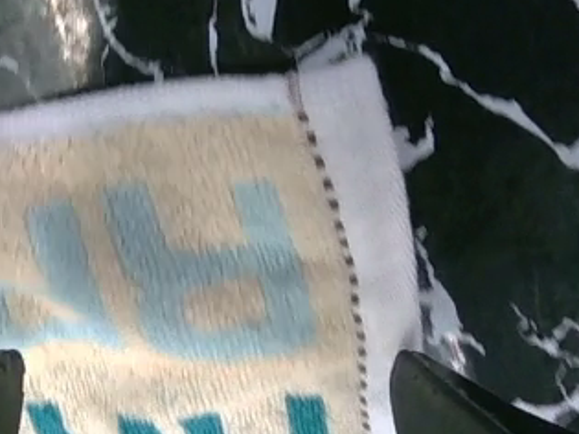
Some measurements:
Of the point at 557,41 and the point at 190,425, which sits deeper in the scene? The point at 190,425
Find the distance between the point at 563,175 and the camera. 13.4 centimetres
Give me the range from the camera to the point at 52,45. 12.4 centimetres
The point at 351,21: less than 20 centimetres from camera? Answer yes or no. Yes
Which one's further back, the point at 510,385 or the point at 482,160? The point at 510,385
